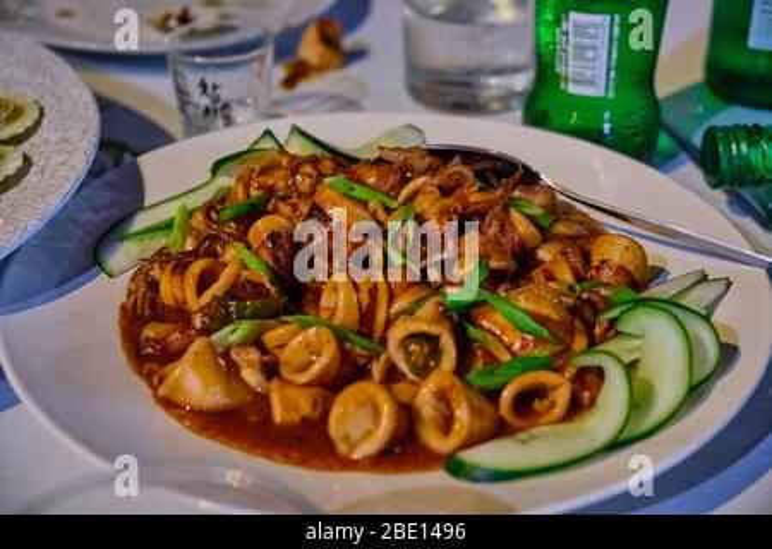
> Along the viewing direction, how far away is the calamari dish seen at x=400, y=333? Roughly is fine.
It's roughly 63cm from the lens.
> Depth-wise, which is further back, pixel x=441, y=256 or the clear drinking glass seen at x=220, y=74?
The more distant is the clear drinking glass seen at x=220, y=74.
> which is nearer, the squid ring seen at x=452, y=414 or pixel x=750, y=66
The squid ring seen at x=452, y=414 is the nearer one.
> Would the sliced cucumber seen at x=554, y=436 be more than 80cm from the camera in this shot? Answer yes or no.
no
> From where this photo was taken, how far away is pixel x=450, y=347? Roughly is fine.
63cm, roughly.
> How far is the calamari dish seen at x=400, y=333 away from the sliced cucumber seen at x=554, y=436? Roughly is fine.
That's roughly 7cm.
